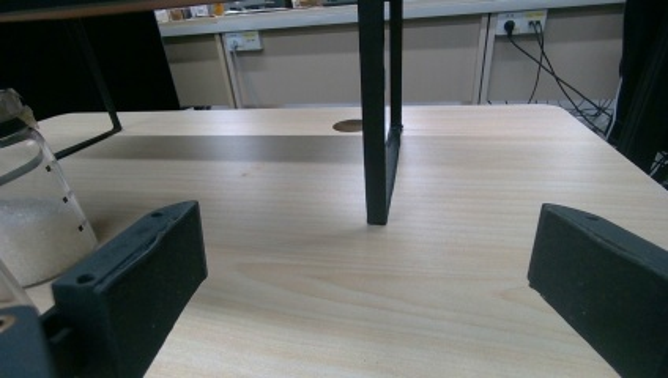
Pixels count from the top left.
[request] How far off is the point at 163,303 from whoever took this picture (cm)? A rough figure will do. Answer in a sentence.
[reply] The point at 163,303 has a depth from the camera of 7 cm.
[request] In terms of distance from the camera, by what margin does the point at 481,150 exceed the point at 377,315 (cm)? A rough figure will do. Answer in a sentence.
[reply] The additional distance from the camera to the point at 481,150, beyond the point at 377,315, is 22 cm.
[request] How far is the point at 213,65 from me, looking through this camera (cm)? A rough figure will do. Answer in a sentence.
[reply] The range from the camera to the point at 213,65 is 172 cm.
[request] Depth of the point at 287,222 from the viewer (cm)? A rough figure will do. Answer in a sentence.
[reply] The camera is separated from the point at 287,222 by 31 cm.
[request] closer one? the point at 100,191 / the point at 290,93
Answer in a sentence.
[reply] Looking at the point at 100,191 and the point at 290,93, the camera sits closer to the point at 100,191.
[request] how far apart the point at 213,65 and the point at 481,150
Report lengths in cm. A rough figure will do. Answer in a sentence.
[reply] From the point at 213,65 to the point at 481,150 it is 163 cm.
